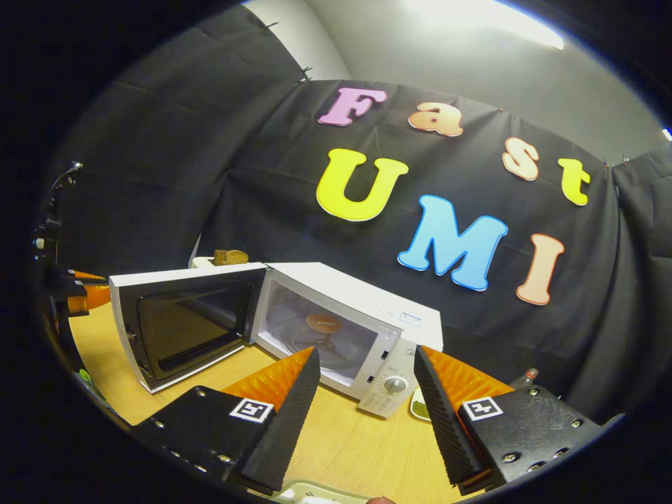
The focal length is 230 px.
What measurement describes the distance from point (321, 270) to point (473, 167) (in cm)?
70.4

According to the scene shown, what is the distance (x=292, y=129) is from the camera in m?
0.96

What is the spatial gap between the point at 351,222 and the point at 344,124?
0.55 meters

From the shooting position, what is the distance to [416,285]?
733mm

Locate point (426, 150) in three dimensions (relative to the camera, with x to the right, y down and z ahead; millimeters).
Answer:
(345, -465, 756)

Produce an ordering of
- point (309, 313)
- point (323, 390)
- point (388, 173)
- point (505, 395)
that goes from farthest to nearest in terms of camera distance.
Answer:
point (388, 173) > point (309, 313) > point (323, 390) > point (505, 395)

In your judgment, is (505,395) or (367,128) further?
(367,128)

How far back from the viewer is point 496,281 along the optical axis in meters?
0.62

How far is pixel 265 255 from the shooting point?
92.2 cm

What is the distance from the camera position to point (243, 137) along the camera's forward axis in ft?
3.05

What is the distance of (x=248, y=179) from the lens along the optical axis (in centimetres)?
96.2

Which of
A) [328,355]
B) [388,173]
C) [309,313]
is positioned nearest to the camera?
[328,355]

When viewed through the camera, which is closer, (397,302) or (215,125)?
(397,302)

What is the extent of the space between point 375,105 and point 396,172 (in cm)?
47.3

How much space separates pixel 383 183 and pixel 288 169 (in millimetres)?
428

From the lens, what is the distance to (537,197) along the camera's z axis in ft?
1.90

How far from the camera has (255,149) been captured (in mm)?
989

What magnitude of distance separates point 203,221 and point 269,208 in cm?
33.0

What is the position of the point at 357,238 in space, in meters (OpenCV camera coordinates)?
(0.078, -0.057, 0.819)

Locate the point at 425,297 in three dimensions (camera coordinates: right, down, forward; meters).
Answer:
(0.306, 0.181, 0.718)

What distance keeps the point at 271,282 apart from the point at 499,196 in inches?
32.18

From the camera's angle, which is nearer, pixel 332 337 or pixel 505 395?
pixel 505 395

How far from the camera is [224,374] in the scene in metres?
0.36
